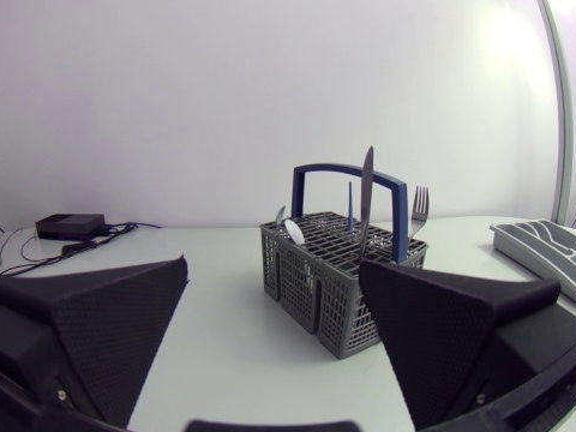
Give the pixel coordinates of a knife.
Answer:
(366, 198)

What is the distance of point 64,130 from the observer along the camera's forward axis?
2.197ft

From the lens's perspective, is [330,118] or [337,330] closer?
[337,330]

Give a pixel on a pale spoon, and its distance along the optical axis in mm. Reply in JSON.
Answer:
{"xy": [294, 232], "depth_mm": 354}

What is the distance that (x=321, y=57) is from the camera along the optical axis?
0.69m

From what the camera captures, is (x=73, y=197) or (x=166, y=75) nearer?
(x=166, y=75)

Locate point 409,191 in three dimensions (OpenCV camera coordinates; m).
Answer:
(0.400, -0.075, 0.827)

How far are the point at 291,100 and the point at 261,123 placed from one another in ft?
0.36

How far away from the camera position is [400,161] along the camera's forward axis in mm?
797

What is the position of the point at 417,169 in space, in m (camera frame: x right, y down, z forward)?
(0.423, -0.144, 0.810)

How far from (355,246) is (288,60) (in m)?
0.60

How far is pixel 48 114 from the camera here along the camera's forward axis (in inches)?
25.35

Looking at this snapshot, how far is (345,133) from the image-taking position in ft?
2.50

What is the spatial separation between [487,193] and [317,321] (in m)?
0.94

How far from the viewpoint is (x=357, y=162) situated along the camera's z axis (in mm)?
788

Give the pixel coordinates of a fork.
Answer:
[418, 209]

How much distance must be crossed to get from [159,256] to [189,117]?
402mm

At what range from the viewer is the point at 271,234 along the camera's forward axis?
39.6cm

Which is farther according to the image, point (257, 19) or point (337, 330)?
point (257, 19)

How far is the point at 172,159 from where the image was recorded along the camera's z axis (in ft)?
2.42
